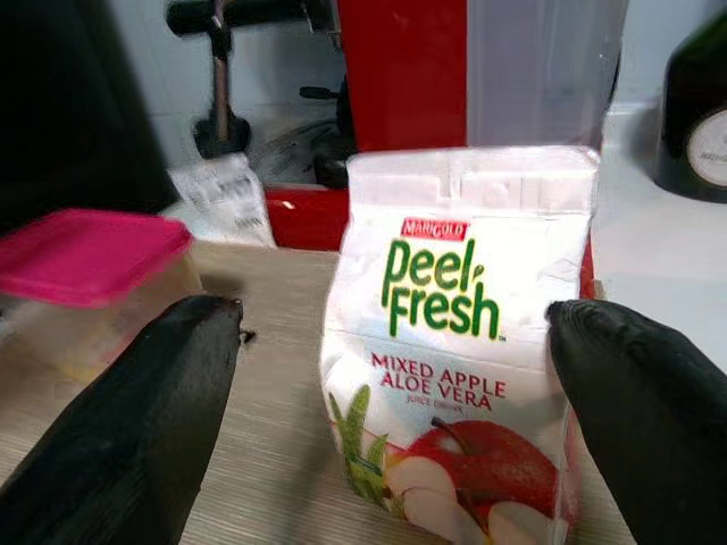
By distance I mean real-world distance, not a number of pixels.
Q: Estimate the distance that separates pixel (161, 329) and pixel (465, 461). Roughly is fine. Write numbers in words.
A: Eight centimetres
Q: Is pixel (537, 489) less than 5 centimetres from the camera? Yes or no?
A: No
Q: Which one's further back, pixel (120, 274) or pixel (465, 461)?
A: Pixel (120, 274)
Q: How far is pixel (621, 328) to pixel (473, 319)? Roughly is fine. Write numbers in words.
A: Four centimetres
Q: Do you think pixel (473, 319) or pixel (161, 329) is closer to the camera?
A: Pixel (161, 329)
